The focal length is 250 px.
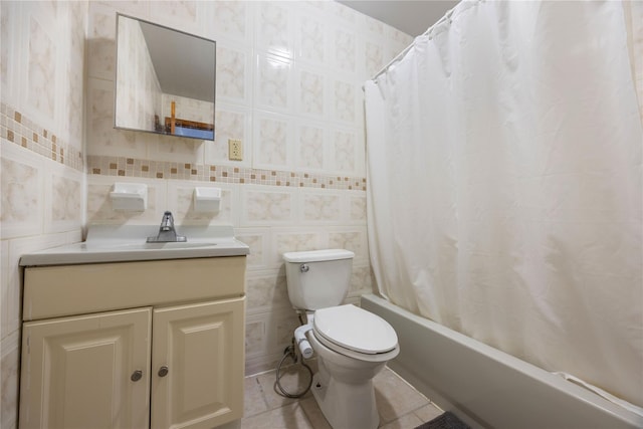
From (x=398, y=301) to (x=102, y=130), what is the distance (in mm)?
1725

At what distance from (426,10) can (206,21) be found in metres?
1.42

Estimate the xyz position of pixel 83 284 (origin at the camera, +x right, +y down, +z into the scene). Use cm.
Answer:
(-69, 20, 73)

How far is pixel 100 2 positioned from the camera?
1.13m

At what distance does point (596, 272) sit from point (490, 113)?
66cm

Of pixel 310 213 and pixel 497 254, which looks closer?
pixel 497 254

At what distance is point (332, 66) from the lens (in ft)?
5.40

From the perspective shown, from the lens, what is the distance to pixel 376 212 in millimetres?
1646

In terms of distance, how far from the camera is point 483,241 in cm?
106

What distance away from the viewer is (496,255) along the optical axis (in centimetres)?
102

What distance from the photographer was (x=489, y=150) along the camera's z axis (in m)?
1.03

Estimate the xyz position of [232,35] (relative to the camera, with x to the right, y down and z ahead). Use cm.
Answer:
(-48, -96, 136)

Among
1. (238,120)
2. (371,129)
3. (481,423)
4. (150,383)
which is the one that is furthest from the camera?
(371,129)

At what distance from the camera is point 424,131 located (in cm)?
132

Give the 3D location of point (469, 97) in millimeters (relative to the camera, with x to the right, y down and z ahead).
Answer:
(639, -502, 1095)

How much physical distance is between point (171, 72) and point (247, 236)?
2.89ft

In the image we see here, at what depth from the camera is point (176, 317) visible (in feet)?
2.76

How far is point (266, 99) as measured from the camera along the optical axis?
4.71 feet

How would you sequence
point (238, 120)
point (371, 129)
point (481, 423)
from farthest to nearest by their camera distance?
point (371, 129)
point (238, 120)
point (481, 423)

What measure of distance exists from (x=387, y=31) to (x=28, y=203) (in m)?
2.18

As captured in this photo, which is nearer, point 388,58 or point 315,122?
point 315,122

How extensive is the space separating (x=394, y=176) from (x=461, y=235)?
53cm
